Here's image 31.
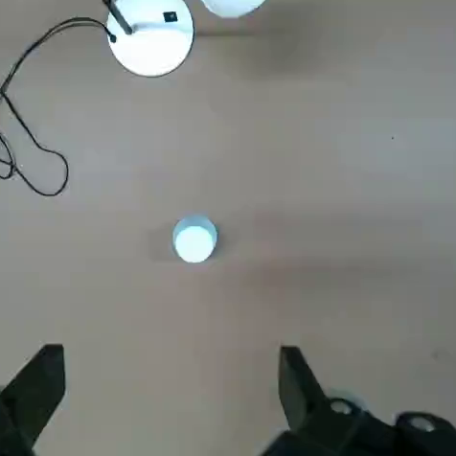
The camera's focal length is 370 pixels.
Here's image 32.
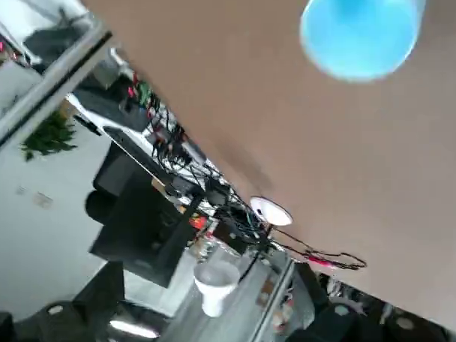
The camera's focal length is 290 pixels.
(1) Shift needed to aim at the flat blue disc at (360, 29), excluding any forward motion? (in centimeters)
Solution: right: 11.2, up: 15.2
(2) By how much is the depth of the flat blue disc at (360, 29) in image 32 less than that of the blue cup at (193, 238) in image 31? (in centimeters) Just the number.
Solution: 33.3
